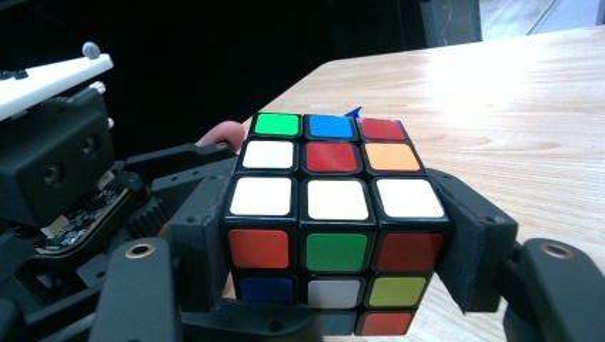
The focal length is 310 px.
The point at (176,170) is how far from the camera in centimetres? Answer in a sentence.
The range from the camera to the point at (176,170) is 15.7 cm.
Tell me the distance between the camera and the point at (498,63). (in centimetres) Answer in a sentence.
The distance from the camera to the point at (498,63) is 39.2 cm.
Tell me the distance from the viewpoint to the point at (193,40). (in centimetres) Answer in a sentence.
The point at (193,40) has a depth from the camera of 110.4 cm.
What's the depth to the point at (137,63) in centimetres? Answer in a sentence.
Judging by eye, the point at (137,63) is 100.2 cm from the camera.
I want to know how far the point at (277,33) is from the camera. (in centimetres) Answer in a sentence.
The camera sees the point at (277,33) at a depth of 133.7 cm.
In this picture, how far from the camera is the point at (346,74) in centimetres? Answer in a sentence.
The point at (346,74) appears at a camera distance of 58.0 cm.
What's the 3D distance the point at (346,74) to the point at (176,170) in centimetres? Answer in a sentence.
Going straight from the point at (346,74) to the point at (176,170) covers 48.2 cm.
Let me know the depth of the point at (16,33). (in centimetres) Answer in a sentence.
In this image, the depth of the point at (16,33) is roughly 85.2 cm.
